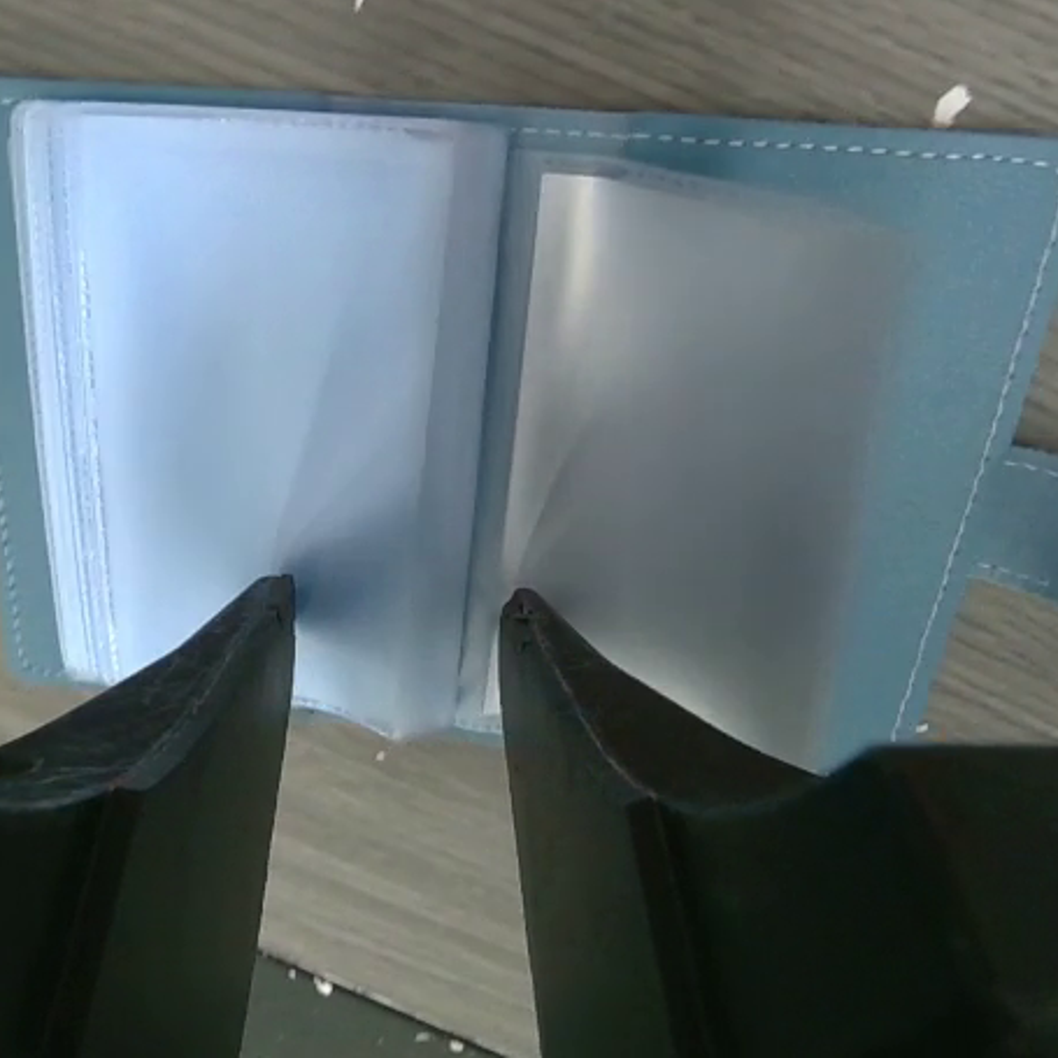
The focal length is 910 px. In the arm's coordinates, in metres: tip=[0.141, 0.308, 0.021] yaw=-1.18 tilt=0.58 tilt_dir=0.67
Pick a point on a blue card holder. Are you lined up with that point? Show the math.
Blue card holder: at (961, 505)
Where the gripper would land: (393, 608)
Gap right in the picture ≈ 0.084 m
Gap up in the picture ≈ 0.023 m
Picture right, in the arm's axes = (cos(yaw), sin(yaw)) = (cos(-1.18), sin(-1.18)) = (0.381, -0.925)
Picture up, in the arm's axes = (-sin(yaw), cos(yaw)) = (0.925, 0.381)
Move = gap right × picture right + gap up × picture up = 0.084 × (0.381, -0.925) + 0.023 × (0.925, 0.381) = (0.053, -0.069) m
Goal = tip + move = (0.141, 0.308) + (0.053, -0.069) = (0.194, 0.239) m
Distance to move = √(0.053² + (-0.069)²) = 0.087 m
Lined up (within 0.02 m)? 0.087 ≥ 0.02, so no
